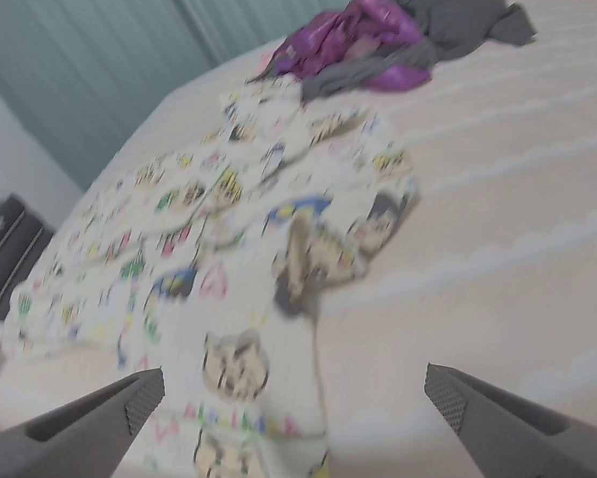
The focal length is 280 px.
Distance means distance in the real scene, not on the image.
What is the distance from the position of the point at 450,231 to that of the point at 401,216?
37 millimetres

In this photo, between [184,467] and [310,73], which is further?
[310,73]

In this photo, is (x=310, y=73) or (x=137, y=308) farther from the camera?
(x=310, y=73)

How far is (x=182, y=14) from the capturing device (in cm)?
122.1

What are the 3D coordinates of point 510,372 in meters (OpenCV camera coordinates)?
(0.104, 0.065, 0.110)

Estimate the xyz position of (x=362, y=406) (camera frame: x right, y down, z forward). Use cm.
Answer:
(3.3, 8.4, 12.7)

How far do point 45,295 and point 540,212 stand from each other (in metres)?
0.596

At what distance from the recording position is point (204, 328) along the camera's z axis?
6.68 inches

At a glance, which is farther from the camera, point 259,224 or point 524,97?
point 524,97

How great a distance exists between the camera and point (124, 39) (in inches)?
49.95

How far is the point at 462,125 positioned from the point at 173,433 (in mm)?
340

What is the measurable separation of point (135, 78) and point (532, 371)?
208.7cm

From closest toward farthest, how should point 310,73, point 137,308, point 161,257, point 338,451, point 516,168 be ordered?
point 338,451 → point 516,168 → point 137,308 → point 161,257 → point 310,73

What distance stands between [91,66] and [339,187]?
2.062 meters

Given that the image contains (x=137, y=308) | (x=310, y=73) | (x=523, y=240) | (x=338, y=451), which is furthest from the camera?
(x=310, y=73)

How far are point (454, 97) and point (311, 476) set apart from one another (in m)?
0.363

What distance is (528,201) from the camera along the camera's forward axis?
0.160 m

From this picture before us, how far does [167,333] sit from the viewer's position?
186 millimetres

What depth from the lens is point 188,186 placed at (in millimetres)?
351

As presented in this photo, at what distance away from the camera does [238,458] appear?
11.3cm

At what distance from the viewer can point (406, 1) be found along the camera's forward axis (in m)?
0.354

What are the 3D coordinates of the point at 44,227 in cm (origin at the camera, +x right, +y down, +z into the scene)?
(-187.3, -8.2, 160.1)

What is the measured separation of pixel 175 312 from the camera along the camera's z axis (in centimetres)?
19.6
